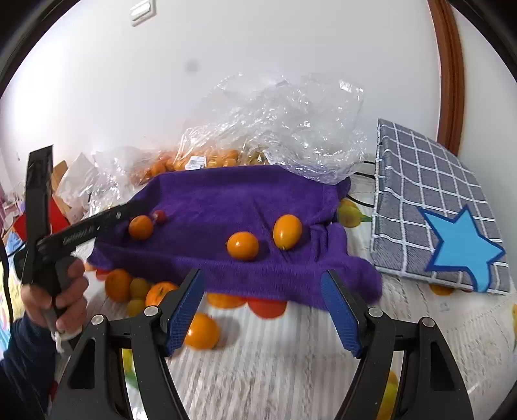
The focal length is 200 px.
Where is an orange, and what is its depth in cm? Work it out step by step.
Pixel: (243, 244)
Edge pixels: (226, 246), (258, 246)
Size in pixels = 258 - 226 = 32 px
True size ≈ 3.4 cm
Depth = focal length * true size / size in pixels = 200 * 3.4 / 32 = 21.2 cm
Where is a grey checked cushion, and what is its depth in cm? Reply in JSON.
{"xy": [417, 174], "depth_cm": 24.7}
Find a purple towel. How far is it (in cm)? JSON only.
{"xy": [207, 204], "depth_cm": 31.6}
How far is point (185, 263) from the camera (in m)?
0.183
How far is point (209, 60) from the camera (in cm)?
35.6
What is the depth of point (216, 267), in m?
0.176
